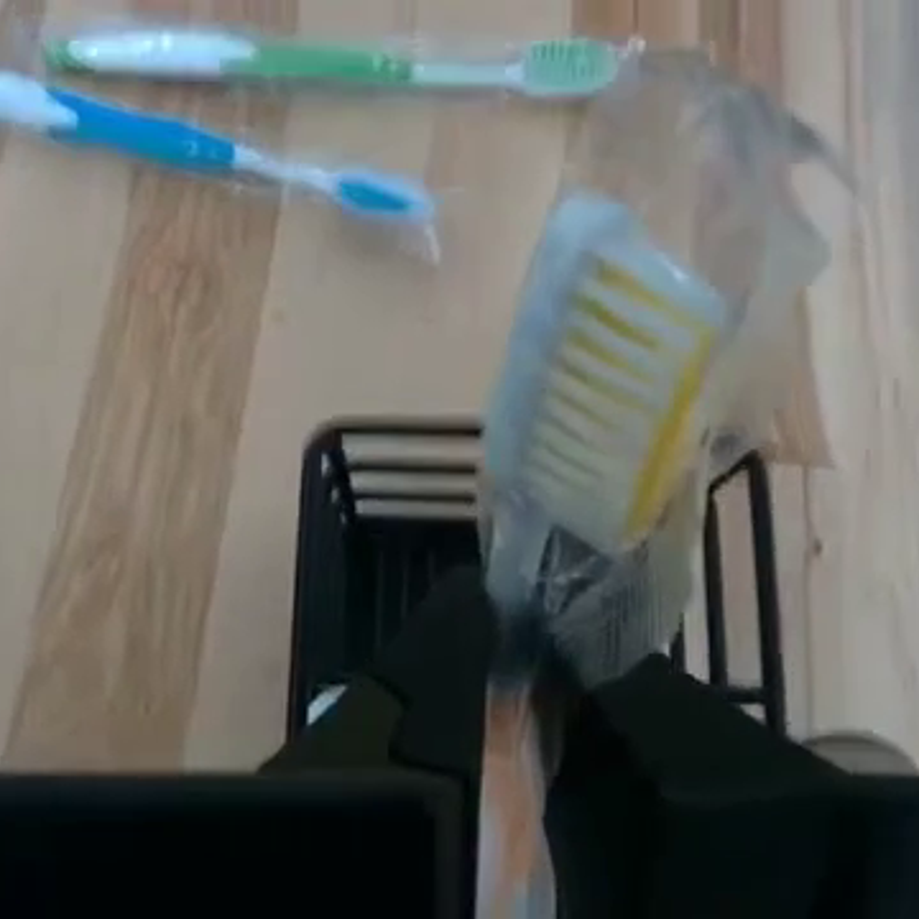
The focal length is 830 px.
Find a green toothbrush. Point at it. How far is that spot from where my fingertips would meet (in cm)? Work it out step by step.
Where the fingertips would meet: at (504, 604), depth ≈ 10.9 cm
Green toothbrush: at (567, 67), depth ≈ 26.7 cm
Ahead = object depth - fingertip depth = 26.7 - 10.9 = 15.8 cm
Right of the fingertips ≈ 3.6 cm
Down from the fingertips ≈ -14.6 cm
Distance = √(ahead² + right² + down²) = √(15.8² + 3.6² + (-14.6)²) = 21.8 cm
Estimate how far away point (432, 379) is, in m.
0.243
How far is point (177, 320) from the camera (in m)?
0.246
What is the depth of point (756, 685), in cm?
21.9
